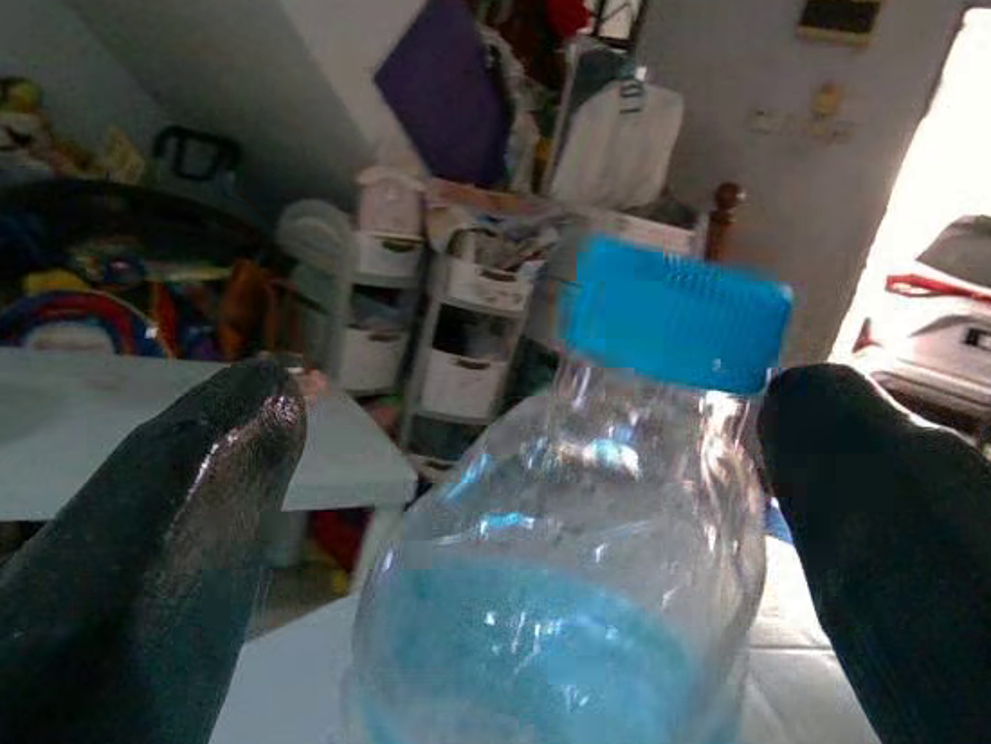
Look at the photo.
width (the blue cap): 0.016 metres
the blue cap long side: 0.028 metres
